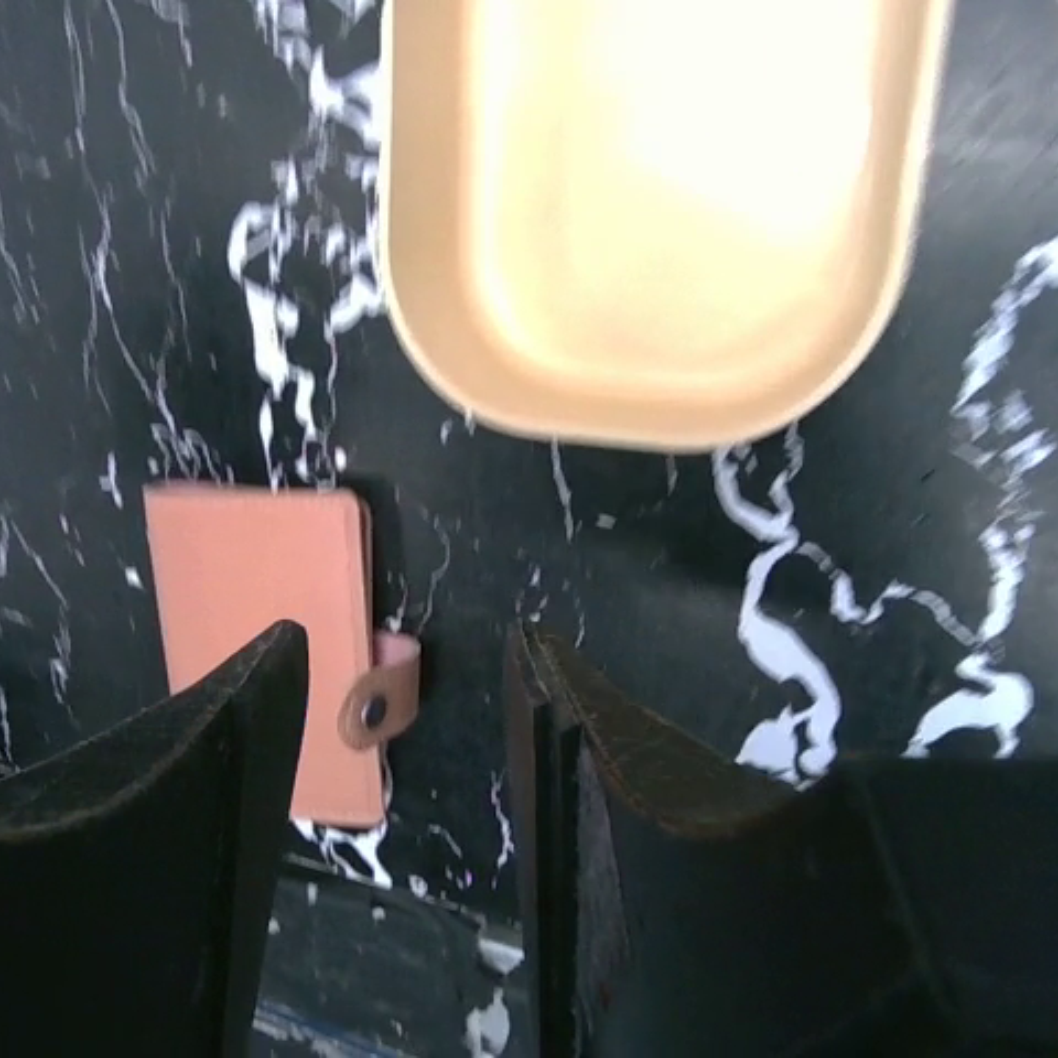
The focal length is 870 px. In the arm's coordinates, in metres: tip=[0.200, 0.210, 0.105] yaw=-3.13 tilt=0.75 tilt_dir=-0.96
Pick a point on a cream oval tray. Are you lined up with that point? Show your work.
Cream oval tray: pixel (649, 199)
Where the gripper would land if lowered straight down: (572, 517)
Offset right in the picture ≈ 0.016 m
Offset up in the picture ≈ 0.078 m
Picture right, in the arm's axes = (cos(yaw), sin(yaw)) = (cos(-3.13), sin(-3.13)) = (-1.000, -0.012)
Picture up, in the arm's axes = (-sin(yaw), cos(yaw)) = (0.012, -1.000)
Move = offset right · picture right + offset up · picture up = 0.016 · (-1.000, -0.012) + 0.078 · (0.012, -1.000) = (-0.015, -0.078) m
Target = tip + move = (0.200, 0.210) + (-0.015, -0.078) = (0.185, 0.132) m
Distance to move = √((-0.015)² + (-0.078)²) = 0.079 m
Lined up (within 0.02 m)? 0.079 ≥ 0.02, so no
